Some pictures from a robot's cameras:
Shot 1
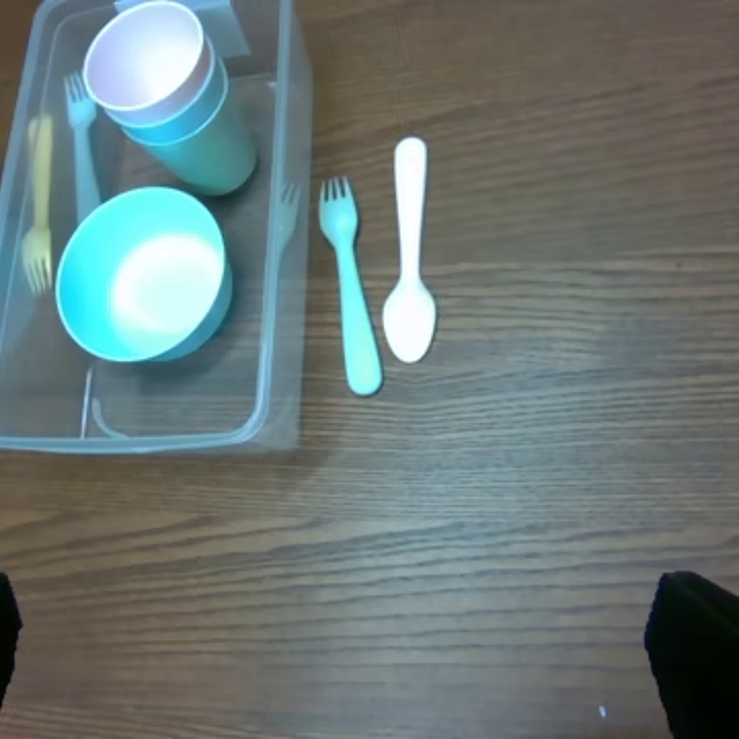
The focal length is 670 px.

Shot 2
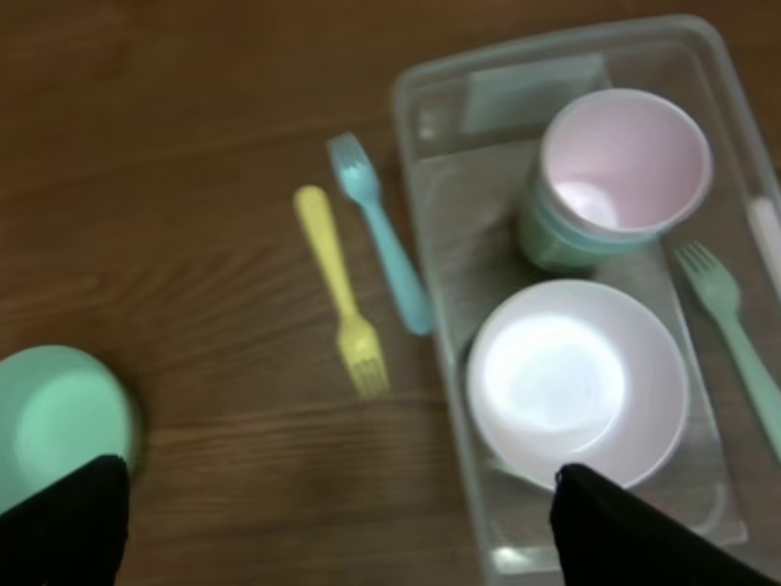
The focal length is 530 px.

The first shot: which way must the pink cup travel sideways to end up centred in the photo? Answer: right
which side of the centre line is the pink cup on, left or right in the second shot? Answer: right
